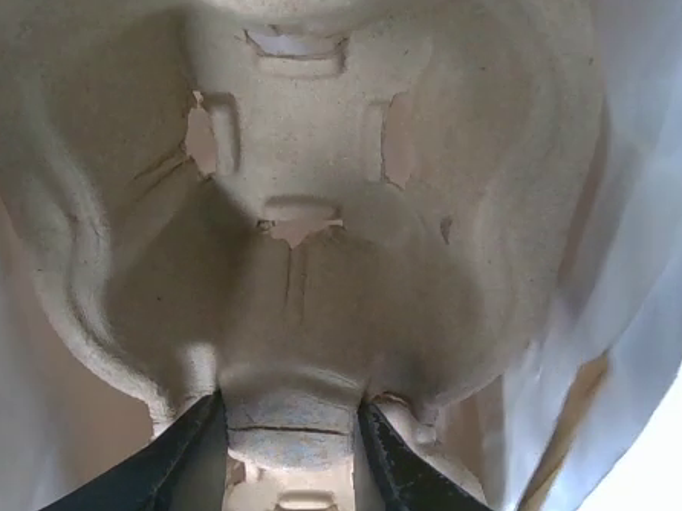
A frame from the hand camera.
**Looking at this photo, is the spot at column 52, row 104 or the spot at column 353, row 439 farther from where the picture was taken?**
The spot at column 353, row 439

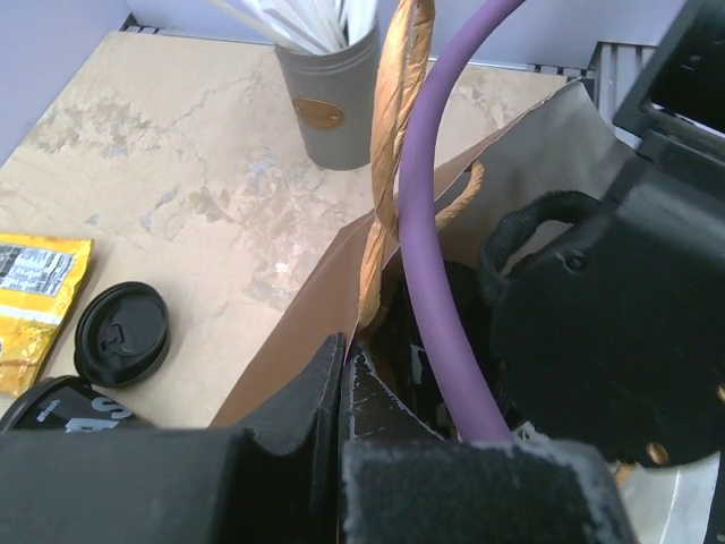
**Looking at this photo, is the spot at column 129, row 196 or the spot at column 136, row 68 farther from where the picture was taken?**
The spot at column 136, row 68

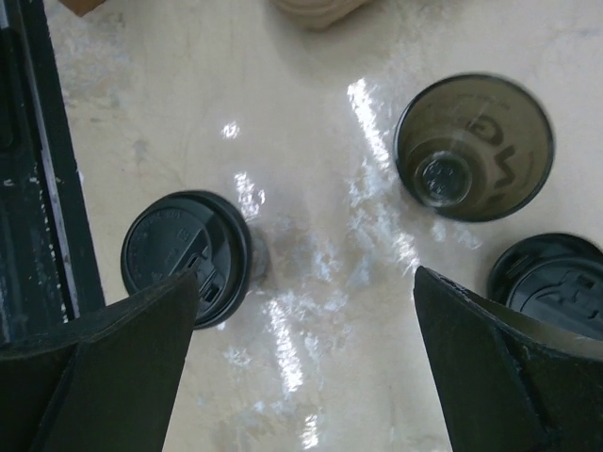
**Looking at this photo, is the spot at column 166, row 391 or the spot at column 563, row 279 farther from where the picture was taken?**
The spot at column 563, row 279

